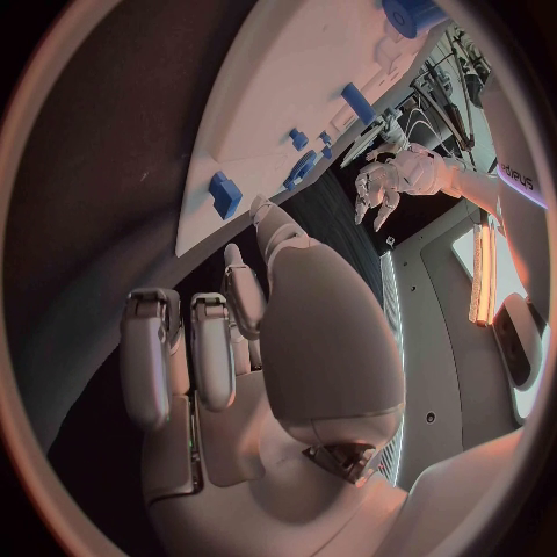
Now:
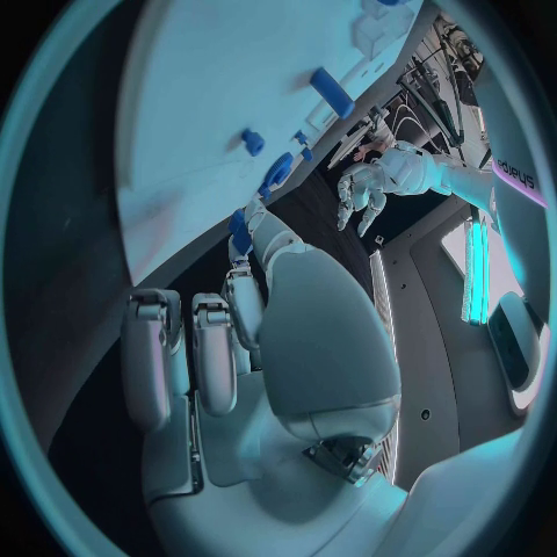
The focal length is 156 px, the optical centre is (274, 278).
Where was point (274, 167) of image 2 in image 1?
[300, 162]
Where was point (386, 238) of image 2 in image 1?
[398, 239]
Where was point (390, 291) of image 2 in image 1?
[400, 293]
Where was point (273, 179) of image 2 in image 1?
[298, 173]
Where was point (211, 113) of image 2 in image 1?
[279, 111]
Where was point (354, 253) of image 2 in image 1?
[365, 252]
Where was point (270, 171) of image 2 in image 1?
[296, 165]
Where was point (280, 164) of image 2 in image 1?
[305, 160]
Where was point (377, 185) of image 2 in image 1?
[391, 184]
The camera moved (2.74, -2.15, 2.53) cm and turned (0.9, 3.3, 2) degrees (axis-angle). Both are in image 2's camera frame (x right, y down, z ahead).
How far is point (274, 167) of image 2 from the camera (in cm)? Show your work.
Match in image 1: (300, 162)
Lens distortion: too large to triangulate
Depth ≈ 22.7 cm
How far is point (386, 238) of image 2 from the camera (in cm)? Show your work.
Match in image 1: (398, 239)
Lens distortion: too large to triangulate
Depth ≈ 240.5 cm
